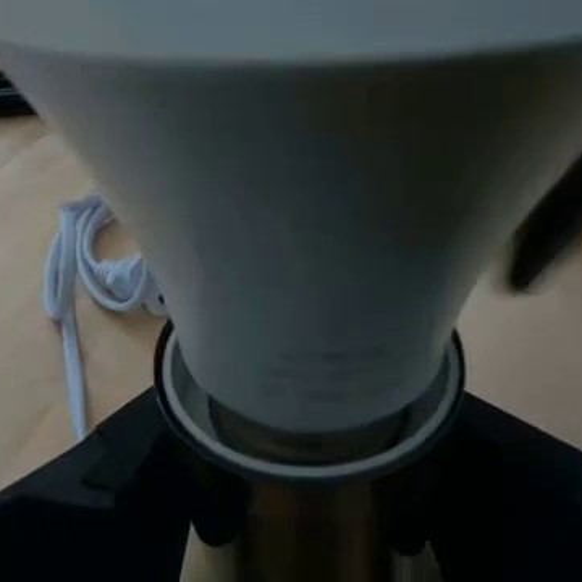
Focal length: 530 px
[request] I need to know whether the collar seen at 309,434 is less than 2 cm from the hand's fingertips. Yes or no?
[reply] no
